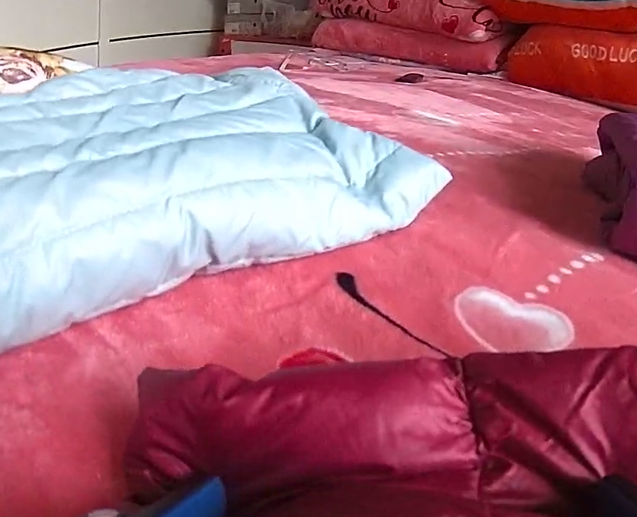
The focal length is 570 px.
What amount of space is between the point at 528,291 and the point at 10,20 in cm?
209.2

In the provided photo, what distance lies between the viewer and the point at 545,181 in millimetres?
458

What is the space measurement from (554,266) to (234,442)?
0.226 m

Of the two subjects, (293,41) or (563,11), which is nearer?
(563,11)

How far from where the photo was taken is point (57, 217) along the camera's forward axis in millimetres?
179

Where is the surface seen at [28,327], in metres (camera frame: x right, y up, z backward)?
(-0.102, -0.020, -0.179)

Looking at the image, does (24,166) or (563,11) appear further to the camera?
(563,11)

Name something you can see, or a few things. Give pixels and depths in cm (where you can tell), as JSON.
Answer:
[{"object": "light blue quilted garment", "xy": [59, 201], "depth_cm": 18.3}, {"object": "bed", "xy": [491, 216], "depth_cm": 34.7}, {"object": "dark red puffer jacket", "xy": [566, 428]}]

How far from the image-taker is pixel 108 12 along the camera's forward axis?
1.997 metres

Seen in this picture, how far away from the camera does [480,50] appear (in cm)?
130.0

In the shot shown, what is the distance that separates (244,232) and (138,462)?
12.2 centimetres

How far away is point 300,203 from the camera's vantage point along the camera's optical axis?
259 millimetres

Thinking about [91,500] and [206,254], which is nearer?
[91,500]

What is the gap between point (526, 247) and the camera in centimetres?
31.0

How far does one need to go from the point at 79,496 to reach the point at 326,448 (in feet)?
0.236

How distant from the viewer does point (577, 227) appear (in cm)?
35.8

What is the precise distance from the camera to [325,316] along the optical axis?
235 millimetres

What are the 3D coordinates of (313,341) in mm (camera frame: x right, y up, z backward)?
(-2, -32, -219)
